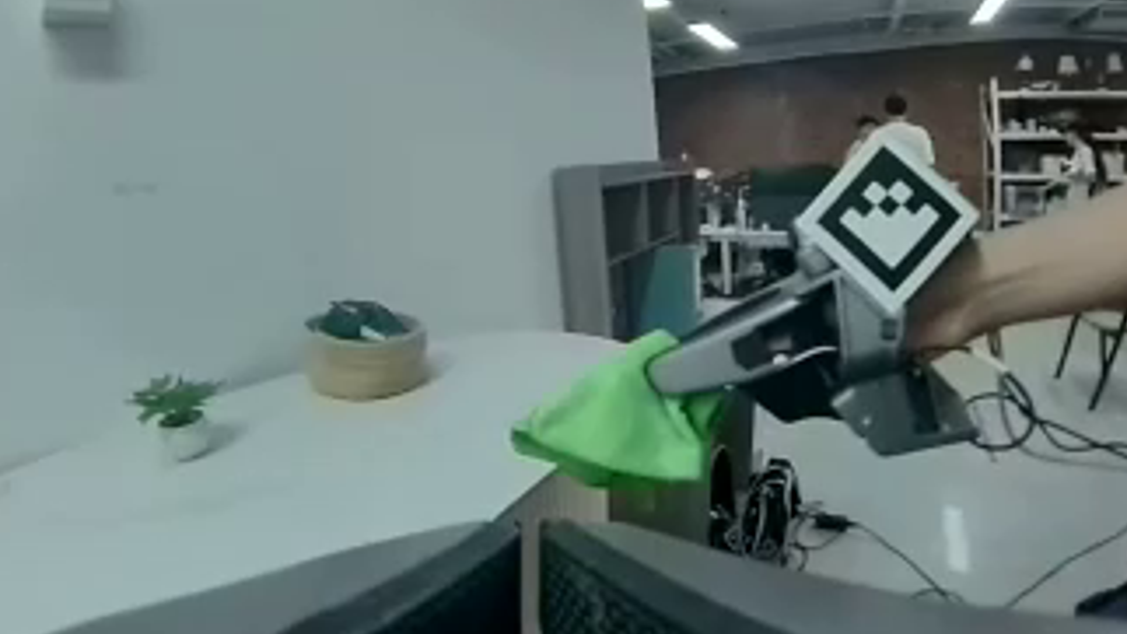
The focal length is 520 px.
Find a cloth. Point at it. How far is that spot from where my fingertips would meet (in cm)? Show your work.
Where the fingertips would meet: at (553, 495), depth ≈ 11.0 cm
Cloth: at (614, 411), depth ≈ 31.4 cm
Forward = object depth − fingertip depth = 31.4 − 11.0 = 20.4 cm
Right of the fingertips ≈ 5.2 cm
Down from the fingertips ≈ 4.4 cm
Straight-line distance = √(forward² + right² + down²) = √(20.4² + 5.2² + 4.4²) = 21.5 cm
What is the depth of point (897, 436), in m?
0.235
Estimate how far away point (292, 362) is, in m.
0.829
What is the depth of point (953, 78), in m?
4.159
